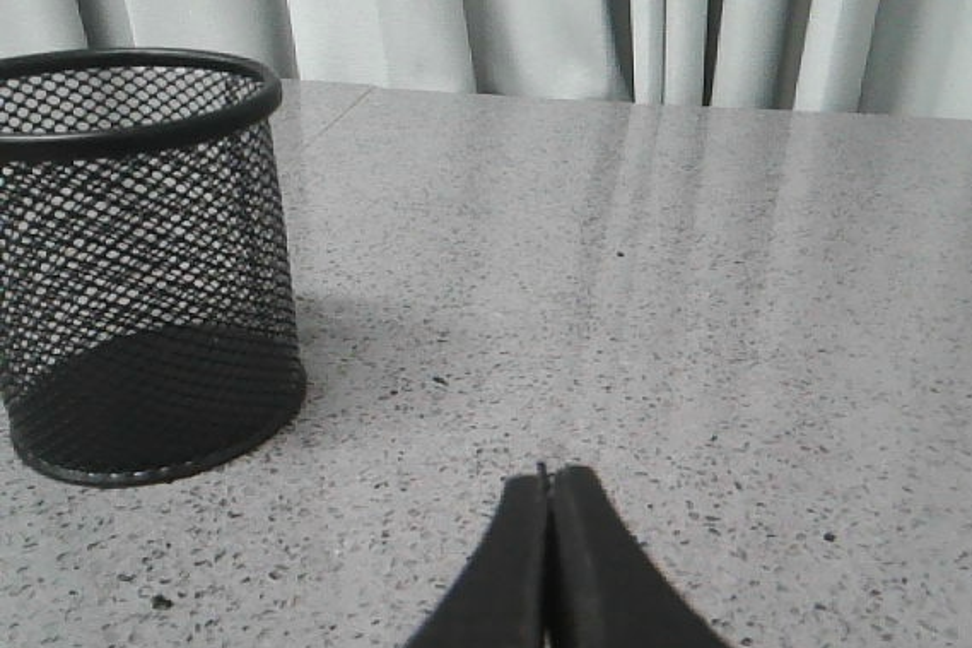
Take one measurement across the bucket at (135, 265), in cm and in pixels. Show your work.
Actual size ≈ 12.6 cm
Edge pixels: (152, 50), (152, 483)
Size in the image = 483 − 50 = 433 px
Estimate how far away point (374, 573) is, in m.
0.199
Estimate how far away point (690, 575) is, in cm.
20.2
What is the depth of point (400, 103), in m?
0.550
